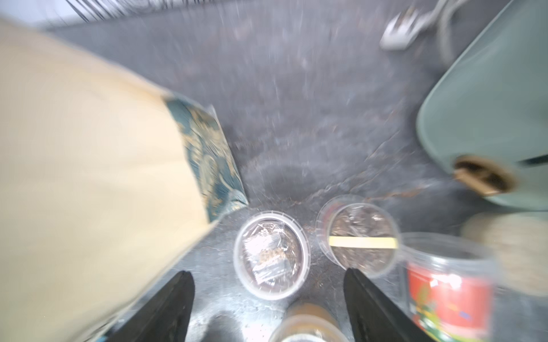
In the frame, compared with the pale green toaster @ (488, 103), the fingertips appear lower.
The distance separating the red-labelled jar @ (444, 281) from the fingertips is 14cm.
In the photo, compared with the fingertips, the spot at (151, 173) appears higher.
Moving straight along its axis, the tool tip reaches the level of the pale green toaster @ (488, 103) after 7cm.
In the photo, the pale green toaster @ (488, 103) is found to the right of the gripper.
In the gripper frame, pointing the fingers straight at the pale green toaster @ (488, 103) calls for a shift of 15cm to the right and 7cm up.
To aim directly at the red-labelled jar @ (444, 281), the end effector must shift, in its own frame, down.
